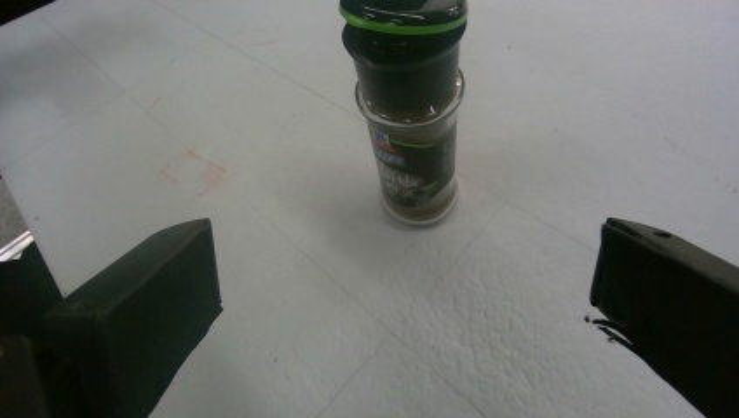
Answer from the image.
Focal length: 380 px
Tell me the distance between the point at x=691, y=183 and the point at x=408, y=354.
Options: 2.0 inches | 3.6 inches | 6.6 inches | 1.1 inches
6.6 inches
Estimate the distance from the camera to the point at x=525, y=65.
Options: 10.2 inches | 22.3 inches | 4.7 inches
10.2 inches
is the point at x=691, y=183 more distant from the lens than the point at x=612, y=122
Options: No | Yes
No
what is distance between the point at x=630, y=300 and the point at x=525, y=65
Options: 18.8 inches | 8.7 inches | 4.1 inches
8.7 inches
